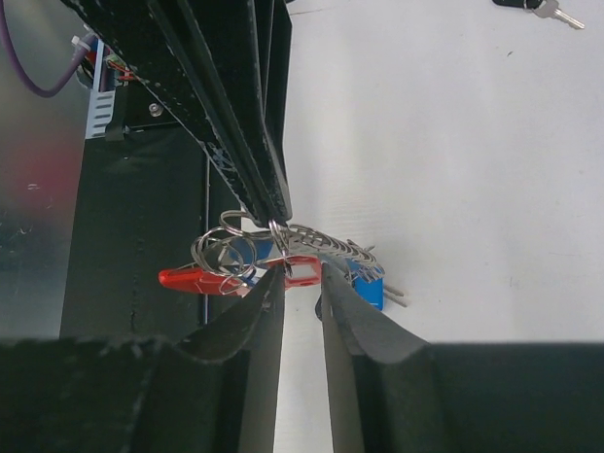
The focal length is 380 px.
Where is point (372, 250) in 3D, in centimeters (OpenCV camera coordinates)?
(6.1, 2.1, 32.9)

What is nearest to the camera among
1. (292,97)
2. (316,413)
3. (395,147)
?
(316,413)

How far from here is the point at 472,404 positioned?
30mm

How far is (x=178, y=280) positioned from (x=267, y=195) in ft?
0.264

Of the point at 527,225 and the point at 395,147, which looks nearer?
the point at 527,225

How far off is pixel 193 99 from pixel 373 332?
77mm

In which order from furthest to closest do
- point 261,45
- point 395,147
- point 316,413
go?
point 395,147 → point 316,413 → point 261,45

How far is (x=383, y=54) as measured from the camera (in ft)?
1.270

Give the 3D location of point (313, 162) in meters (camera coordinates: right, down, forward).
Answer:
(0.011, -0.060, 0.360)

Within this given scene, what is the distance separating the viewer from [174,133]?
1.247ft

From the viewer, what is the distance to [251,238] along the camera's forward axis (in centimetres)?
14.8

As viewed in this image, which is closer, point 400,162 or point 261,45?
point 261,45

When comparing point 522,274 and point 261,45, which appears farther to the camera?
point 522,274

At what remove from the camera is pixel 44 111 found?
41.4 centimetres

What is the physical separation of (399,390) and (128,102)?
0.426 meters

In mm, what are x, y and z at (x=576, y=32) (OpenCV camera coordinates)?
(268, -190, 368)

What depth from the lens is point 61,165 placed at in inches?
15.32

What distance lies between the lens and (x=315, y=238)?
16.0 cm

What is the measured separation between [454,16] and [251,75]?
37.9cm

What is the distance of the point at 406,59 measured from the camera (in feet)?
1.253

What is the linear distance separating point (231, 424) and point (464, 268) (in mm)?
294

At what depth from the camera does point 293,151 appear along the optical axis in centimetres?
36.7

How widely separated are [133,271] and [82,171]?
0.124 m
